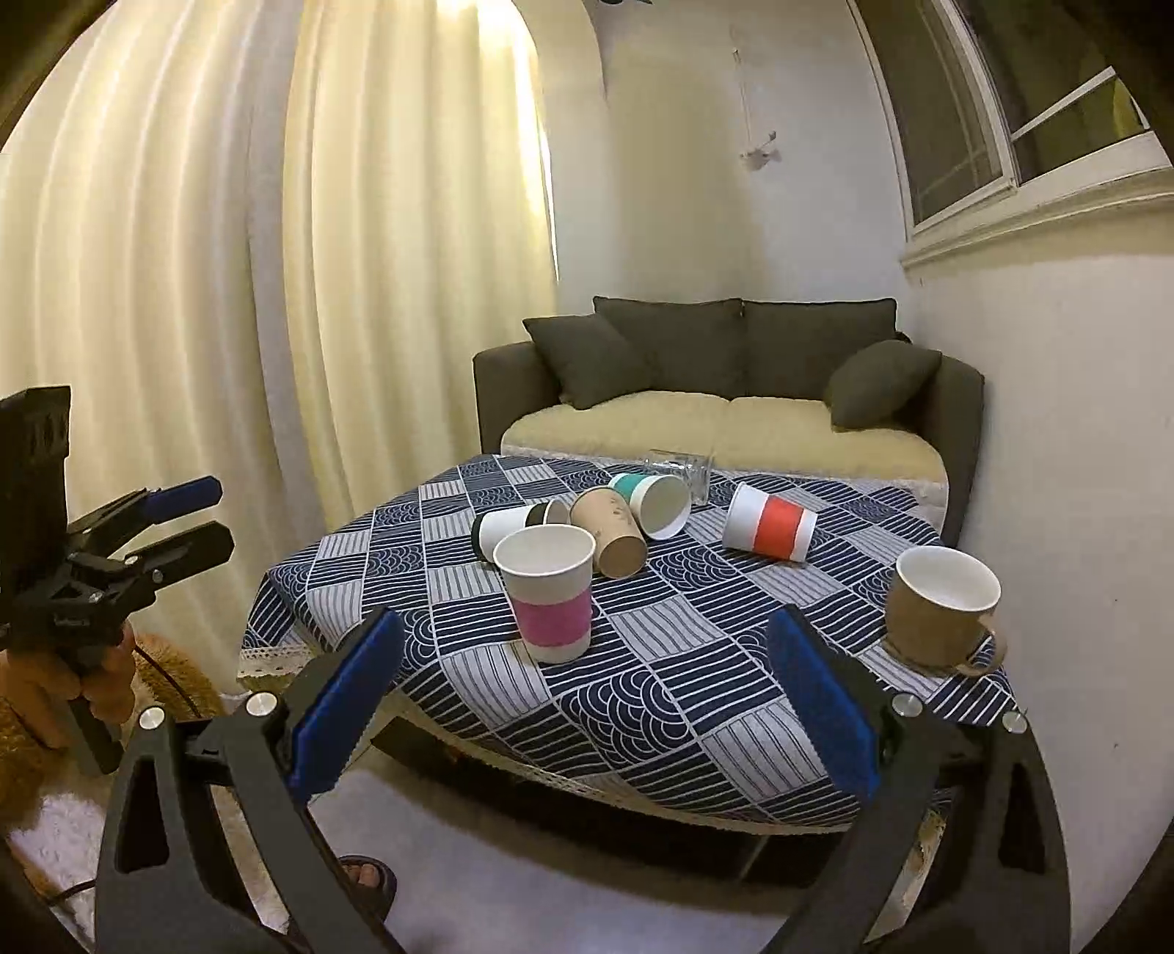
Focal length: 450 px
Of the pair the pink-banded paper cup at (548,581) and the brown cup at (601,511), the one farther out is the brown cup.
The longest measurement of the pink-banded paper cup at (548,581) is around 0.107 meters.
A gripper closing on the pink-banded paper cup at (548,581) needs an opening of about 0.059 meters.
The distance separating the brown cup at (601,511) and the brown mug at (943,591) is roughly 0.333 meters.
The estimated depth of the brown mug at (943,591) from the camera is 0.269 meters.
